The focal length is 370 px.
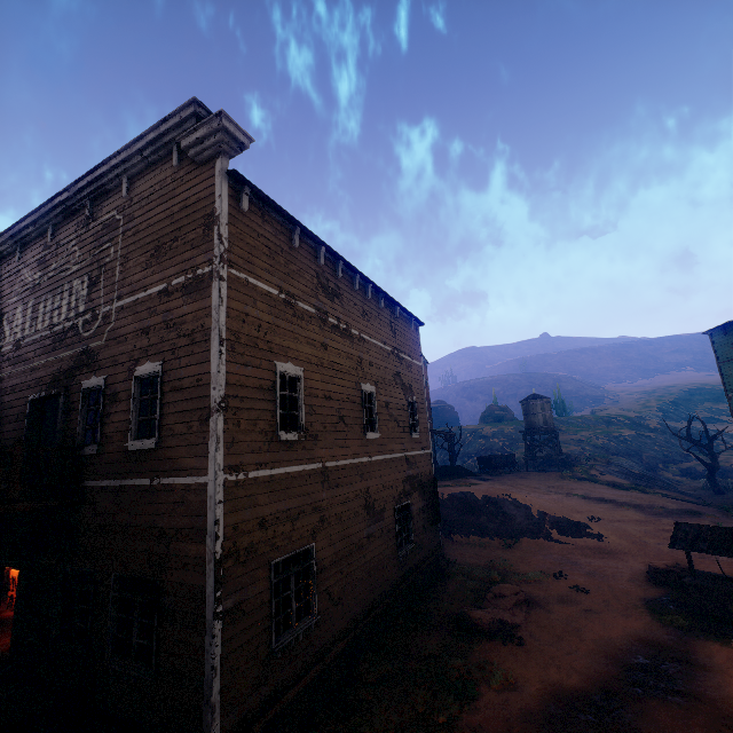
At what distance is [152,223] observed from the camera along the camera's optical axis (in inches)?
332

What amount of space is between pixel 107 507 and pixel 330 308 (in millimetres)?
7012

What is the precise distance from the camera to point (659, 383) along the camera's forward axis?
7725 centimetres

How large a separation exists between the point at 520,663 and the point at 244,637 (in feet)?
22.7

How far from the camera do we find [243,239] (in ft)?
25.6

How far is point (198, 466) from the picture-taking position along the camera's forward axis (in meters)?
6.48

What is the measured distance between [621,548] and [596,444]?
28.2m

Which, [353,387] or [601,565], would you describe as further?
[601,565]

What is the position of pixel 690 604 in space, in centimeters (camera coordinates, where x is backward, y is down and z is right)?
(-1084, 703, 957)

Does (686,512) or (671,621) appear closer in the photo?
(671,621)

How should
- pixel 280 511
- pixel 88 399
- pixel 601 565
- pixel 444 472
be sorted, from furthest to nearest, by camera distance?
pixel 444 472 > pixel 601 565 > pixel 88 399 > pixel 280 511

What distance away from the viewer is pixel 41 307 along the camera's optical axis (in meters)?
10.4

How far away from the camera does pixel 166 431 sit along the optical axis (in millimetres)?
7039

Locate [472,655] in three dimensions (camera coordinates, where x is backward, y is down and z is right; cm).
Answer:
(-936, 739, 271)

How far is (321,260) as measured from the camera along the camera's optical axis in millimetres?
10398

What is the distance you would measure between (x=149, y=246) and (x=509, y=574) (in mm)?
16681

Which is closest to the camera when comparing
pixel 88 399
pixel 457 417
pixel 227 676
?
pixel 227 676

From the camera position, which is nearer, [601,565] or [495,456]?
[601,565]

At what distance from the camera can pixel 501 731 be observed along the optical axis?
6898 mm

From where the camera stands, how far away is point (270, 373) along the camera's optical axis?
26.0ft

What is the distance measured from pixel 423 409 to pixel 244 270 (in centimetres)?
1107

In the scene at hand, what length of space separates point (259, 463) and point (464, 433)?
48.2m

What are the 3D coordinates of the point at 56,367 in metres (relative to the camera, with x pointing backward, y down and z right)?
(-9.42, 0.01, -7.96)
